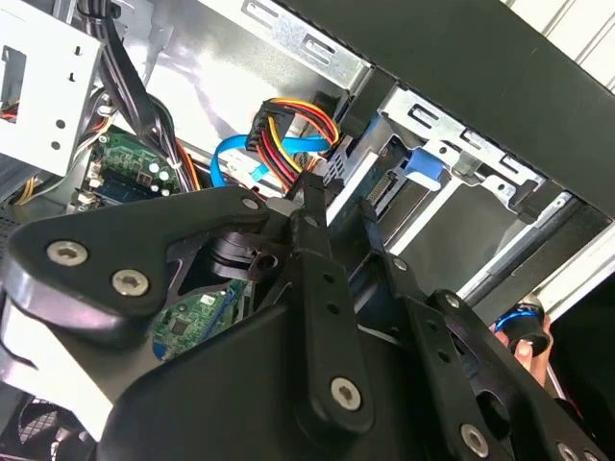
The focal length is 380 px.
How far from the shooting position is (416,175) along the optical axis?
6.53 inches

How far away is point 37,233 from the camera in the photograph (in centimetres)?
6.7

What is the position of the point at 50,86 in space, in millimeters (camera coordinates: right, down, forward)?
(-96, -53, 141)

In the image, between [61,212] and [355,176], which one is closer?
[355,176]

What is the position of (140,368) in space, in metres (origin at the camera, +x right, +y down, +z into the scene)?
(-0.028, 0.024, 0.065)

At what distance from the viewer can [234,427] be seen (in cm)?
5.7

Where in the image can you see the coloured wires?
(310, 109)

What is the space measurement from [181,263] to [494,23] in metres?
0.123

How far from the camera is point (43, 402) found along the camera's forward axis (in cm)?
34.0

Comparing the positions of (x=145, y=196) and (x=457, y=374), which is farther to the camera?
(x=145, y=196)

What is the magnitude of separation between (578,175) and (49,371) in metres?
0.187

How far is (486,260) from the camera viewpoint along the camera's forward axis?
19.4 cm

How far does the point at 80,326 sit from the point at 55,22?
12.1cm

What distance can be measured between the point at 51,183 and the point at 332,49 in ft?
0.941

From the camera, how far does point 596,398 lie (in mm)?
606

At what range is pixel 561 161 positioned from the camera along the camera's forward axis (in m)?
0.153

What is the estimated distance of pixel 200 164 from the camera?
27.6cm

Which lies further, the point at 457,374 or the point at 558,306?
the point at 558,306
